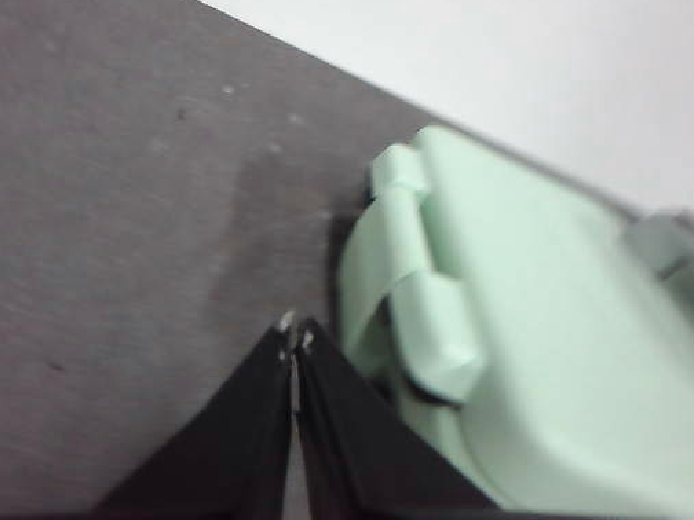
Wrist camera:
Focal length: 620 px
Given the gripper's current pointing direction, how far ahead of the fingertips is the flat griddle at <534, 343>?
about 0.102 m

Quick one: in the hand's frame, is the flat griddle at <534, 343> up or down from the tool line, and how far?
down: 0.070 m

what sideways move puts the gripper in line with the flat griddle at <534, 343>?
right: 0.092 m

